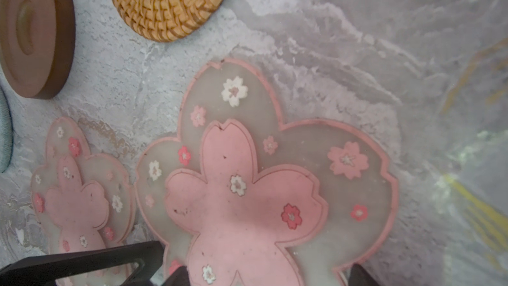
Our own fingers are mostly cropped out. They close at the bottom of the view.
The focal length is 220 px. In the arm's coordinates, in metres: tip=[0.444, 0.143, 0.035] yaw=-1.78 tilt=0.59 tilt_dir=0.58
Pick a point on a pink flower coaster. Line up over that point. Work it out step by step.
Pink flower coaster: pixel (268, 205)
Spot straight below the gripper: (279, 258)
Offset right in the picture ≈ -0.005 m
Offset up in the picture ≈ 0.025 m
Picture right, in the arm's axes = (cos(yaw), sin(yaw)) = (cos(-1.78), sin(-1.78)) = (-0.208, -0.978)
Picture up, in the arm's axes = (-sin(yaw), cos(yaw)) = (0.978, -0.208)
Move = offset right × picture right + offset up × picture up = -0.005 × (-0.208, -0.978) + 0.025 × (0.978, -0.208) = (0.025, 0.000) m
New position = tip + move = (0.444, 0.143) + (0.025, 0.000) = (0.469, 0.143) m
Length of the move = √(0.025² + 0.000²) = 0.025 m
Lined up already (within 0.02 m)? 0.025 ≥ 0.02, so no
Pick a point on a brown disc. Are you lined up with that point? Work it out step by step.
Brown disc: pixel (34, 7)
Spot straight below the gripper: (279, 258)
Offset right in the picture ≈ -0.205 m
Offset up in the picture ≈ 0.155 m
Picture right, in the arm's axes = (cos(yaw), sin(yaw)) = (cos(-1.78), sin(-1.78)) = (-0.208, -0.978)
Picture up, in the arm's axes = (-sin(yaw), cos(yaw)) = (0.978, -0.208)
Move = offset right × picture right + offset up × picture up = -0.205 × (-0.208, -0.978) + 0.155 × (0.978, -0.208) = (0.194, 0.168) m
New position = tip + move = (0.444, 0.143) + (0.194, 0.168) = (0.638, 0.311) m
Length of the move = √(0.194² + 0.168²) = 0.257 m
Lined up (within 0.02 m)? 0.257 ≥ 0.02, so no
